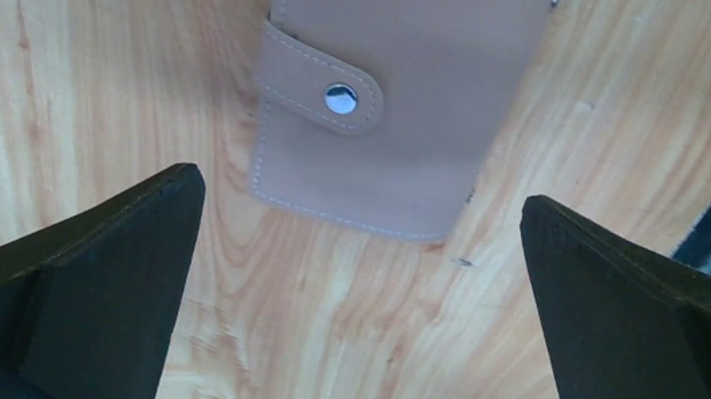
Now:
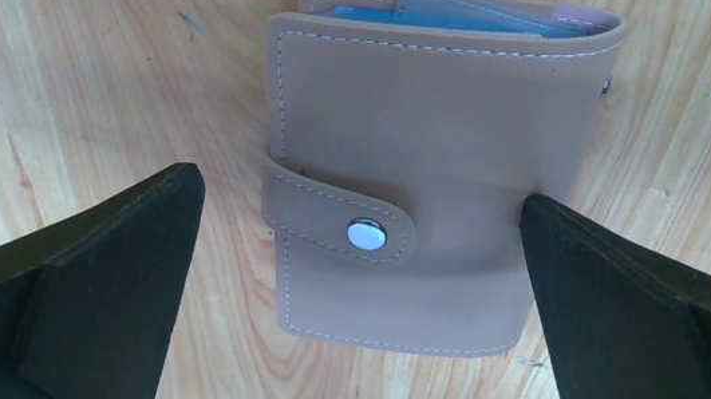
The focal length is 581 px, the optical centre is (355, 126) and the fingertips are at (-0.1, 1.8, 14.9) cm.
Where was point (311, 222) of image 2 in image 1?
[295, 83]
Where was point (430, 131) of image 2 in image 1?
[409, 12]
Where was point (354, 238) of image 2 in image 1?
[329, 102]
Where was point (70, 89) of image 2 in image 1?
out of view
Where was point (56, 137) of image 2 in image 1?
out of view
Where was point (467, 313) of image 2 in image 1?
[414, 197]
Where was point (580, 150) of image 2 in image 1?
[528, 56]
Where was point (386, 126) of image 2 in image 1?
[374, 2]
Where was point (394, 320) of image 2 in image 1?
[353, 192]
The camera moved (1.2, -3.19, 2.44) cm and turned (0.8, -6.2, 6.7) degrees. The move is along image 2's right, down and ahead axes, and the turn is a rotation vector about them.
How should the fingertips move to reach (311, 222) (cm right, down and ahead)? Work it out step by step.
In image 1: (295, 83)
Lens distortion: small
Without the rotation = (295, 83) rotated by (-0.8, 6.2, -6.7) degrees = (354, 95)
Parallax in y = 95 - 222 = -127 px
Pixels from centre = 95 - 126 = -31 px
Depth = (focal length * move down - pixels from centre * move ahead) / parallax = (581 * (-3.19) - (-31) * 2.44) / (-127) = (-1853.39 - (-75.64)) / (-127) = -1777.75 / (-127) = 14.0 cm
Right of the camera = (x - centre x) * depth / focal length = (311 - 355) * 14.0 / 581 = -1.1 cm
Down from the camera = (y - centre y) * depth / focal length = (222 - 126) * 14.0 / 581 = 2.3 cm
From the fingertips = (right, down, depth) - fingertips = (-1.1, 2.3, 14.0) - (-0.1, 1.8, 14.9) = (-1.0, 0.5, -0.9) cm
Between the fingers? yes
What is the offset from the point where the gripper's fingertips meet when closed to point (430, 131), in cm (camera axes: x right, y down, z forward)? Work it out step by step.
In image 1: (409, 12)
Lens distortion: small
Without the rotation = (409, 12) rotated by (-0.8, 6.2, -6.7) degrees = (459, 9)
Parallax in y = 9 - 131 = -122 px
Pixels from centre = 9 - 126 = -117 px
Depth = (focal length * move down - pixels from centre * move ahead) / parallax = (581 * (-3.19) - (-117) * 2.44) / (-122) = (-1853.39 - (-285.48)) / (-122) = -1567.91 / (-122) = 12.9 cm
Right of the camera = (x - centre x) * depth / focal length = (430 - 355) * 12.9 / 581 = 1.7 cm
Down from the camera = (y - centre y) * depth / focal length = (131 - 126) * 12.9 / 581 = 0.1 cm
From the fingertips = (right, down, depth) - fingertips = (1.7, 0.1, 12.9) - (-0.1, 1.8, 14.9) = (1.8, -1.7, -2.0) cm
Between the fingers? no
